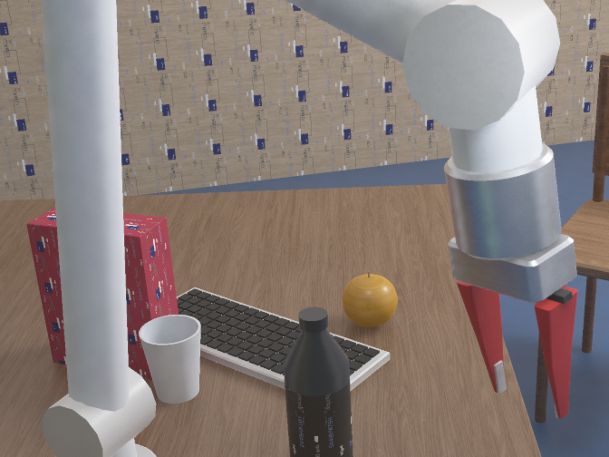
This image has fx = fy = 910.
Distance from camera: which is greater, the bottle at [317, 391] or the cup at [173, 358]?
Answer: cup
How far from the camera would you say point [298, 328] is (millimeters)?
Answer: 1247
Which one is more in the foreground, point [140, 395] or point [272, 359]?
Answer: point [140, 395]
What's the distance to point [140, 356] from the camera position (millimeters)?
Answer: 1171
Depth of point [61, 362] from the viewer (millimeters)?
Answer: 1230
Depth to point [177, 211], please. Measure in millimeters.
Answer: 1723
